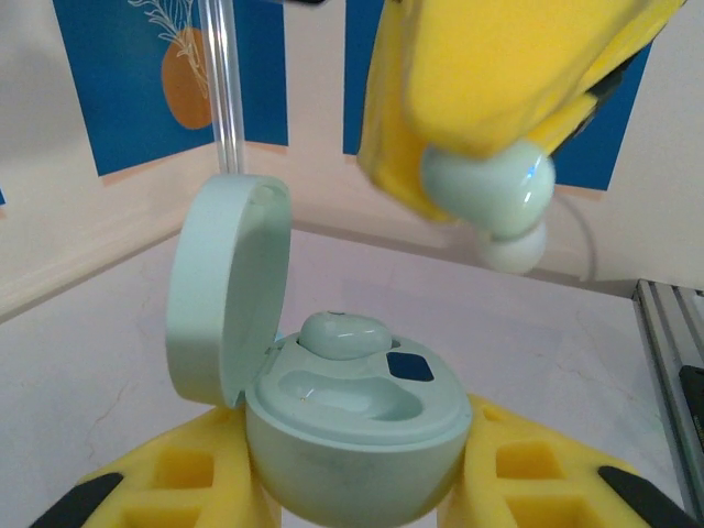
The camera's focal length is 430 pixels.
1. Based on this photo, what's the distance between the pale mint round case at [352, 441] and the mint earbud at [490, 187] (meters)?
About 0.041 meters apart.
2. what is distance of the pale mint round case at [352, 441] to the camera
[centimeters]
Roughly 5.9 centimeters.
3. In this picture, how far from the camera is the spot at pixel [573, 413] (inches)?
Around 16.1 inches.
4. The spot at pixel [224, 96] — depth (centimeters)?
The spot at pixel [224, 96] sits about 78.4 centimeters away.
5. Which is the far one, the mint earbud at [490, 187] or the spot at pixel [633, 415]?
The spot at pixel [633, 415] is farther.
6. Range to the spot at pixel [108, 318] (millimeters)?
The depth is 524 millimeters.
